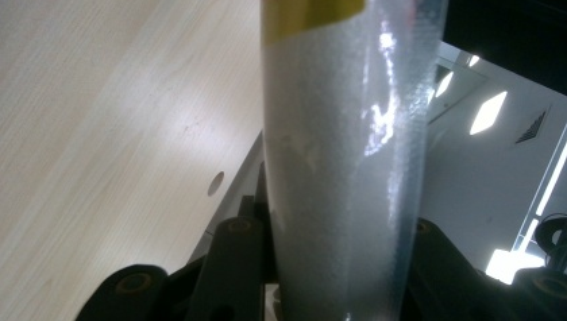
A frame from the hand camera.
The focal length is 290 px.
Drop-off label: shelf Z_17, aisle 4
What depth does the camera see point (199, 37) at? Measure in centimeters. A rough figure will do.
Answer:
27 centimeters
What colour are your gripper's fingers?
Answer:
Black.
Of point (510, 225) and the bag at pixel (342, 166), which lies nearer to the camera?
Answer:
the bag at pixel (342, 166)
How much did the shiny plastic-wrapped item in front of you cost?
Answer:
Can't tell from the photo.
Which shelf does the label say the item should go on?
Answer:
Shelf Z_17.
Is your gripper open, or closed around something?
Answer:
It looks closed around the plastic-wrapped item.
